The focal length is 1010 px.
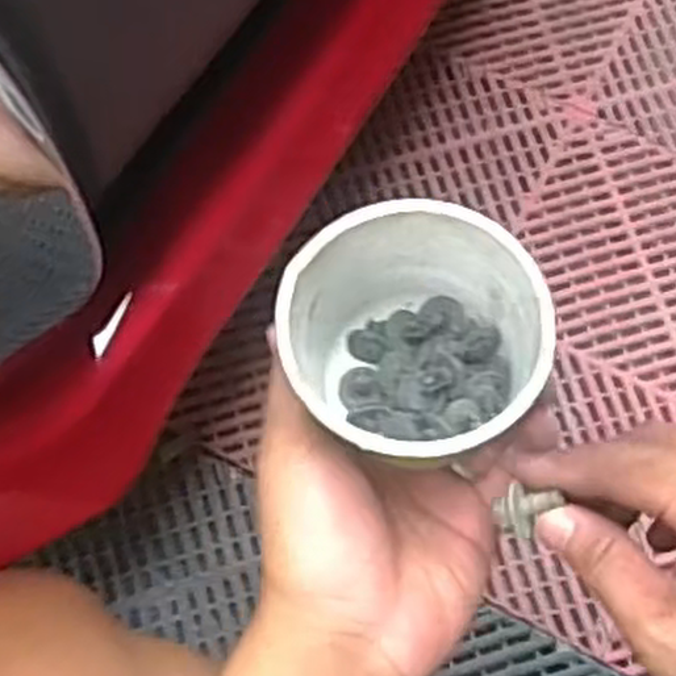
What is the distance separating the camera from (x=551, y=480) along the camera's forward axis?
0.356 meters

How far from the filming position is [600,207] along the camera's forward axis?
2.676ft

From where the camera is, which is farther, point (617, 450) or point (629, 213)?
point (629, 213)

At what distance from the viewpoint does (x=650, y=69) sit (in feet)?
2.799

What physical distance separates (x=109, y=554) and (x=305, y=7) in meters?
0.420

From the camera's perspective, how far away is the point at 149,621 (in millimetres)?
743

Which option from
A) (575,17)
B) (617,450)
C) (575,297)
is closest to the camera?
(617,450)

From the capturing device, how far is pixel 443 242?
38.1cm

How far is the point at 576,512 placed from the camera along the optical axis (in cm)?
35.8

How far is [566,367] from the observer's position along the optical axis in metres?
0.773

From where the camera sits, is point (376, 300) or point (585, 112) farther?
point (585, 112)

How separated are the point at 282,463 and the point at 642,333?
482 mm

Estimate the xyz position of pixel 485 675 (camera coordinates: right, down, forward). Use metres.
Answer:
(0.104, 0.235, 0.701)

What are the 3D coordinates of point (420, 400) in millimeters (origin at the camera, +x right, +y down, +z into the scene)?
(33, 25, 402)

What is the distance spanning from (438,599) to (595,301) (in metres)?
0.464

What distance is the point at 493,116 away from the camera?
0.847 meters

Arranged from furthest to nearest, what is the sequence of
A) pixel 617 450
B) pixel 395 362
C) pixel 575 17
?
pixel 575 17 → pixel 395 362 → pixel 617 450

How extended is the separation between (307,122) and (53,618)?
29.1 centimetres

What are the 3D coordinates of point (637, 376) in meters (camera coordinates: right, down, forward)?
(0.232, 0.030, 0.767)

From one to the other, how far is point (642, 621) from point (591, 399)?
1.505ft

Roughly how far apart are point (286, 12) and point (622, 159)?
0.383 meters

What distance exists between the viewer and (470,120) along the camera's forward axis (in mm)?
846
